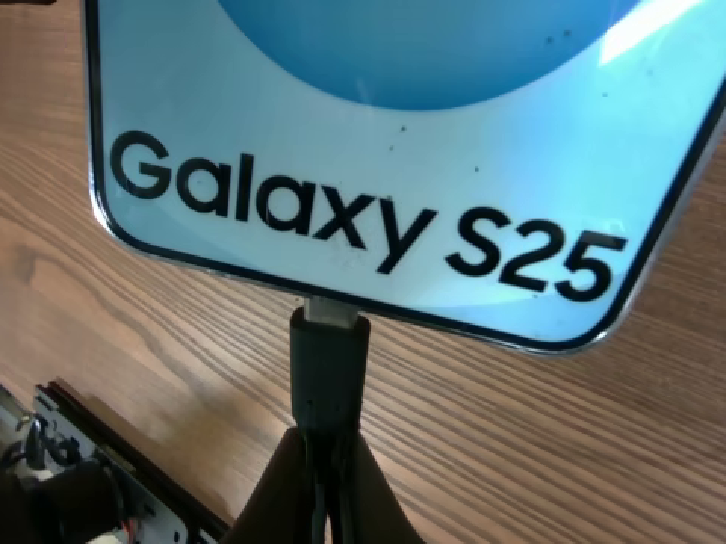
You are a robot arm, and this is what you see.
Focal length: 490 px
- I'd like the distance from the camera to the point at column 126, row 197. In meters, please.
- 0.062 m
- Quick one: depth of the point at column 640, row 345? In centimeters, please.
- 24.7 cm
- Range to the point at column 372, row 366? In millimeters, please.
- 315 mm
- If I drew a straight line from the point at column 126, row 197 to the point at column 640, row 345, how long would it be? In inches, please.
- 9.9 in
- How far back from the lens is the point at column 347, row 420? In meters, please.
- 0.090 m
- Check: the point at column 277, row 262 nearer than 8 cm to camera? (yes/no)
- Yes
